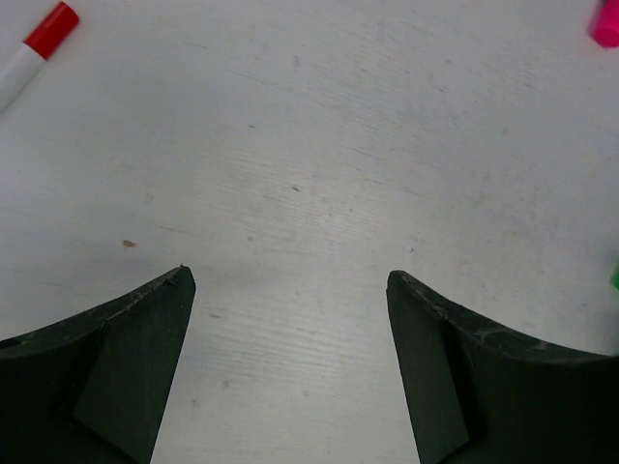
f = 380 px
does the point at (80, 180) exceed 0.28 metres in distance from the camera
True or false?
False.
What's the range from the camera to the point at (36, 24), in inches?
The estimated depth of the point at (36, 24) from the camera is 8 inches.
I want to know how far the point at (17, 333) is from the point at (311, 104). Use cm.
The estimated distance from the point at (311, 104) to the point at (17, 333) is 22 centimetres.
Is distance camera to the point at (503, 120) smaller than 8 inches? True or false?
False.
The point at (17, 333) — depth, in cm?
The camera is separated from the point at (17, 333) by 21 centimetres.
